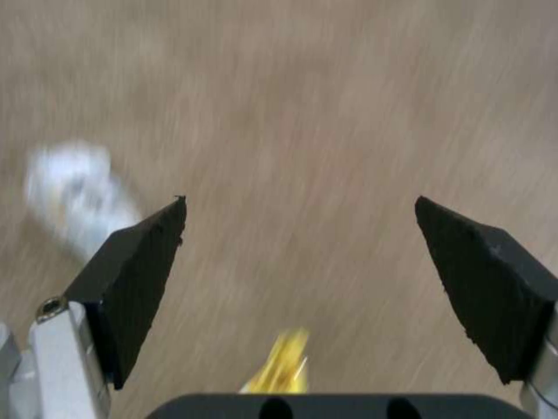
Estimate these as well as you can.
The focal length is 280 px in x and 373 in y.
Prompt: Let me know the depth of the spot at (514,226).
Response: About 45.5 centimeters

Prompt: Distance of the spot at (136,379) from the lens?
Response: About 34.1 centimeters

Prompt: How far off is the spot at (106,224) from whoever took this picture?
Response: About 35.7 centimeters

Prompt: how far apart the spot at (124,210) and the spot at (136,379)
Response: About 16.4 centimeters

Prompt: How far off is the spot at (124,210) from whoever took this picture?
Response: About 38.3 centimeters

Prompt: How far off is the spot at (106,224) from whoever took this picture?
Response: About 35.6 centimeters

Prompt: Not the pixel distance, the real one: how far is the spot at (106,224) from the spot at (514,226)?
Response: About 60.7 centimeters

